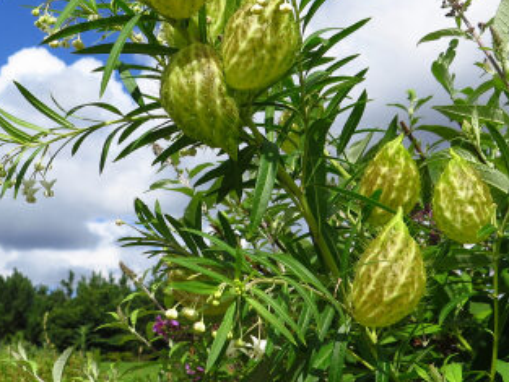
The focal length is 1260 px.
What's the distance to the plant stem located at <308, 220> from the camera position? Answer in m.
The depth is 0.653 metres.

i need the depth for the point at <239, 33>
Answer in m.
Roughly 0.600 metres from the viewpoint.

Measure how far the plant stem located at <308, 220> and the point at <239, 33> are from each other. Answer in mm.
117 millimetres or so.

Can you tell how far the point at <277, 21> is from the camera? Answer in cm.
Somewhere near 60.1 centimetres.

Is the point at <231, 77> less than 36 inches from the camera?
yes

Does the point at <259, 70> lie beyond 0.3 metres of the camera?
yes

